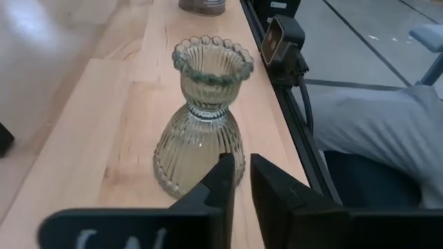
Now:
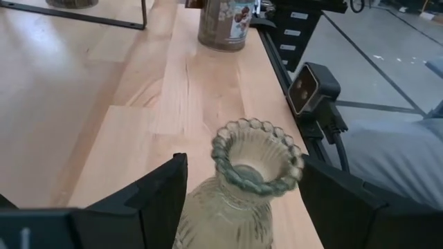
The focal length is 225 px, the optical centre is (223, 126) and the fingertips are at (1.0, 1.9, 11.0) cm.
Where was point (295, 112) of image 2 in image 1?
[266, 63]
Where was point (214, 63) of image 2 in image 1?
[193, 25]
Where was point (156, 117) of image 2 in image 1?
[134, 69]
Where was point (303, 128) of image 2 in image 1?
[274, 78]
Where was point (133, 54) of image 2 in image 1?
[115, 18]
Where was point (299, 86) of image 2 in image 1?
[269, 39]
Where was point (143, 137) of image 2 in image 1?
[122, 84]
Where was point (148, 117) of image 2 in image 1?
[127, 68]
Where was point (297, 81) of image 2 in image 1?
[268, 34]
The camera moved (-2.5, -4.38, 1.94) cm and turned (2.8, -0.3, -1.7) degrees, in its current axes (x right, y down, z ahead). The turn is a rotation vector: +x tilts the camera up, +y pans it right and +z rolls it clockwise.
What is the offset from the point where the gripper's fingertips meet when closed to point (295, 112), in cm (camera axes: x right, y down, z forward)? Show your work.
Same point in image 1: (266, 63)
Lens distortion: small
With the camera's turn undone = (266, 63) rotated by (-2.8, 0.3, 1.7) degrees = (268, 76)
Disparity in y = 76 - 112 = -36 px
Pixels from centre = 76 - 126 = -50 px
Depth = (focal length * move down - pixels from centre * move ahead) / disparity = (225 * (-4.38) - (-50) * 1.94) / (-36) = (-985.5 - (-97)) / (-36) = -888.5 / (-36) = 24.7 cm
Right of the camera = (x - centre x) * depth / focal length = (295 - 223) * 24.7 / 225 = 7.9 cm
Down from the camera = (y - centre y) * depth / focal length = (112 - 126) * 24.7 / 225 = -1.5 cm
From the fingertips = (right, down, depth) - fingertips = (7.9, -1.5, 24.7) - (1.0, 1.9, 11.0) = (6.9, -3.4, 13.7) cm
Is that point where the fingertips would close? no
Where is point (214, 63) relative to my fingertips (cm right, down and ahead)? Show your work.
Same point in image 1: (193, 25)
Lens distortion: small
With the camera's turn undone = (193, 25) rotated by (-2.8, 0.3, 1.7) degrees = (198, 37)
Disparity in y = 37 - 63 = -26 px
Pixels from centre = 37 - 126 = -89 px
Depth = (focal length * move down - pixels from centre * move ahead) / disparity = (225 * (-4.38) - (-89) * 1.94) / (-26) = (-985.5 - (-172.66)) / (-26) = -812.84 / (-26) = 31.3 cm
Right of the camera = (x - centre x) * depth / focal length = (214 - 223) * 31.3 / 225 = -1.3 cm
Down from the camera = (y - centre y) * depth / focal length = (63 - 126) * 31.3 / 225 = -8.8 cm
From the fingertips = (right, down, depth) - fingertips = (-1.3, -8.8, 31.3) - (1.0, 1.9, 11.0) = (-2.3, -10.7, 20.3) cm
Is that point where the fingertips would close? no
